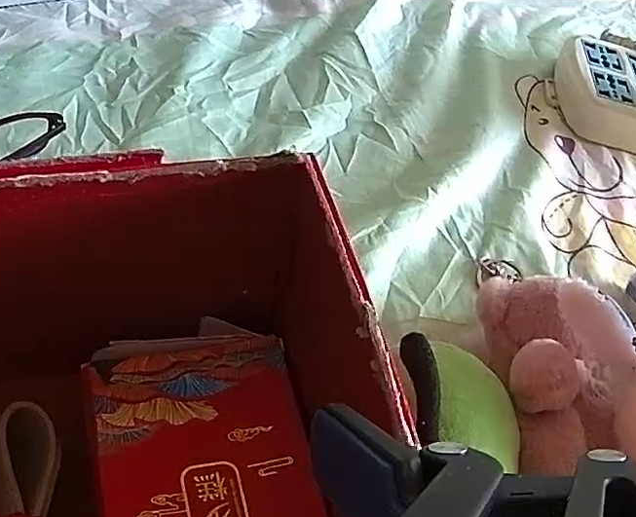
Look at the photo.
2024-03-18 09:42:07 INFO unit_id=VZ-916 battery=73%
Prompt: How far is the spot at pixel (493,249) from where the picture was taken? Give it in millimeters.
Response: 422

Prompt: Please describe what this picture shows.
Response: The picture shows an open red box holding a decorated red packet, set on a wrinkled pale green sheet with plush items and a white power strip nearby, and part of a dark gripper at the lower edge.

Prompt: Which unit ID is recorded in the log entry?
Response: The recorded unit ID is VZ-916.

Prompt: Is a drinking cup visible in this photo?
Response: No, there is none.

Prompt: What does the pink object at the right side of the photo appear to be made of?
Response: It appears to be made of soft, fuzzy plush fabric.

